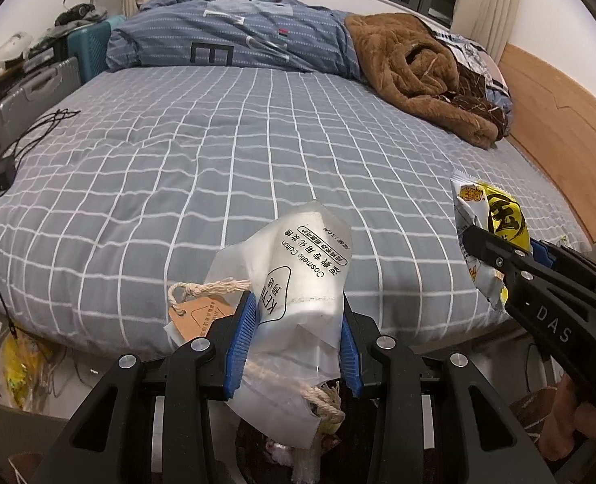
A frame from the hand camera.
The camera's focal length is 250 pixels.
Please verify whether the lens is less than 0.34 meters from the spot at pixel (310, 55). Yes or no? no
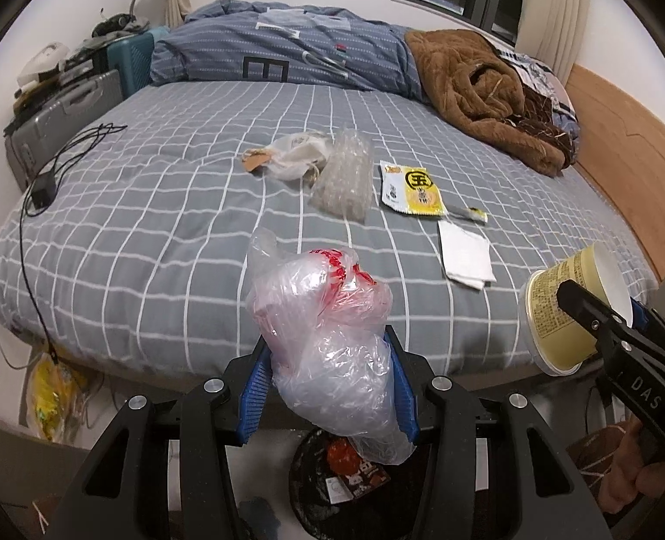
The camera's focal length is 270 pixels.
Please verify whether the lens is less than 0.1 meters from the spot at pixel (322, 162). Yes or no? no
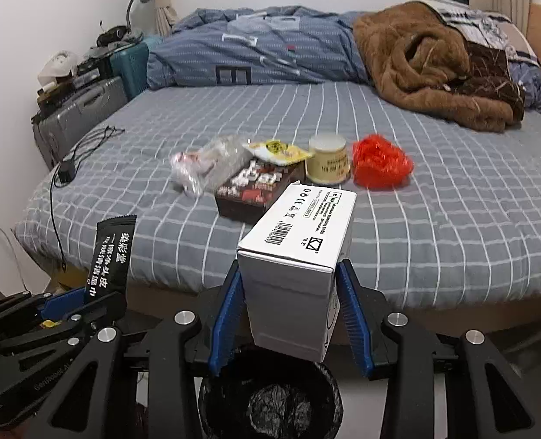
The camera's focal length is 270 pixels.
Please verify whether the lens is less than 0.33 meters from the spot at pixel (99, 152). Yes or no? no
